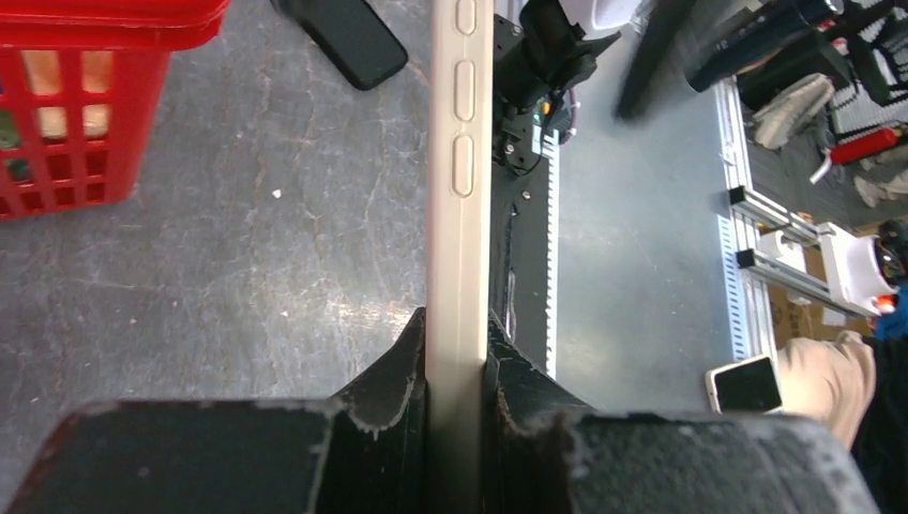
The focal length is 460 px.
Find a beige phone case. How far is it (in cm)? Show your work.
Pixel: (458, 449)
Edge pixels: (428, 255), (488, 256)
Size in the image = √((488 - 428)² + (256 - 255)²) = 60 px
True size ≈ 1.1 cm
Distance from the camera = focal length · true size / size in the image = 460 · 1.1 / 60 = 8.4 cm
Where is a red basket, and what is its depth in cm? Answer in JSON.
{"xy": [86, 48], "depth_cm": 13.4}
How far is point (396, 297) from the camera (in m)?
0.411
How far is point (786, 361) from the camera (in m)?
0.795
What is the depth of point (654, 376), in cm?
55.9
